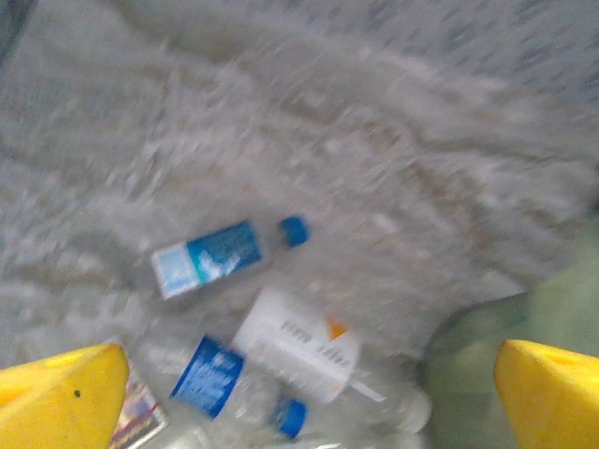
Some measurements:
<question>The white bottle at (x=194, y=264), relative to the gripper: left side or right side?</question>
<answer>Left.</answer>
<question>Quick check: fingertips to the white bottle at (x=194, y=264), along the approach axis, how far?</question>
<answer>200 mm.</answer>
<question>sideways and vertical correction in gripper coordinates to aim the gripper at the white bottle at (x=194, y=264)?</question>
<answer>Left: 98 mm, then down: 95 mm.</answer>
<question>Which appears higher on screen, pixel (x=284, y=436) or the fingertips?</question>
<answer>The fingertips.</answer>
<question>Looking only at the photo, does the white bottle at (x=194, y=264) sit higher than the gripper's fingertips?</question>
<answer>Yes.</answer>
